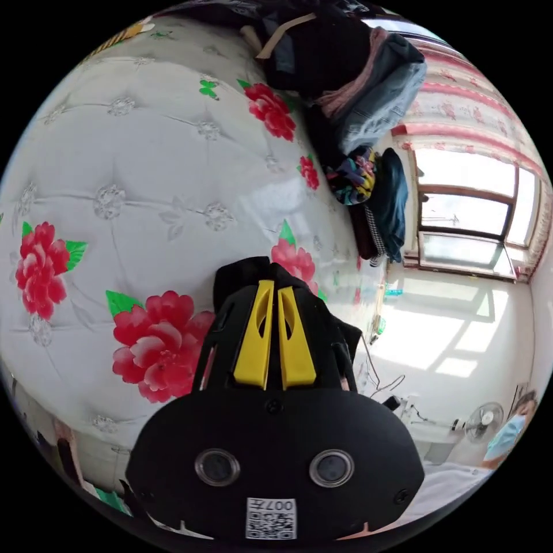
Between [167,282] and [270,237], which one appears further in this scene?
[270,237]

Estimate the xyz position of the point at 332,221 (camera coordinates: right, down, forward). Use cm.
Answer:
(14.5, -16.4, 41.1)

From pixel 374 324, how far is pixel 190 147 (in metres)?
1.777

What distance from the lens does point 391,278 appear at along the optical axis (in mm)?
1869

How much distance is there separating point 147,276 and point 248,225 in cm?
13.9

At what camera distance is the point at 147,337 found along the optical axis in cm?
12.6

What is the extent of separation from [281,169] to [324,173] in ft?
0.612

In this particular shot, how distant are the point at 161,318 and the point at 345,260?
0.516 m

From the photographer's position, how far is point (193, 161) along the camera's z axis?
0.453 feet

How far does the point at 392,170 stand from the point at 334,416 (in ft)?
1.948

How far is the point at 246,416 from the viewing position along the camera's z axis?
4.3cm

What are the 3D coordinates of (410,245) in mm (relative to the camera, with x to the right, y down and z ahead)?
(1655, -460, 1612)

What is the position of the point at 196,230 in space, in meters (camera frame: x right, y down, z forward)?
(-0.089, -0.056, 0.159)

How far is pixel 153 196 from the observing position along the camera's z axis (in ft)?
0.385

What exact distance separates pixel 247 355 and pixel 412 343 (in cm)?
206.2

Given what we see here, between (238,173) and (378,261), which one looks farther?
(378,261)

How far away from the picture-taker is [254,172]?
0.204 metres

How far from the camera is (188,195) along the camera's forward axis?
0.472 ft

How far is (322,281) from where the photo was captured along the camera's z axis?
39.0 centimetres

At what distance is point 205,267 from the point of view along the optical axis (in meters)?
0.172

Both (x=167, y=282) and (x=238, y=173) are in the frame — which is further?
(x=238, y=173)

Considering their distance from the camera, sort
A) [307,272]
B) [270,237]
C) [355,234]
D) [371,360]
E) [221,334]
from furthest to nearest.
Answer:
[371,360]
[355,234]
[307,272]
[270,237]
[221,334]

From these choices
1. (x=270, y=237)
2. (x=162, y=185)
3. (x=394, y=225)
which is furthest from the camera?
(x=394, y=225)
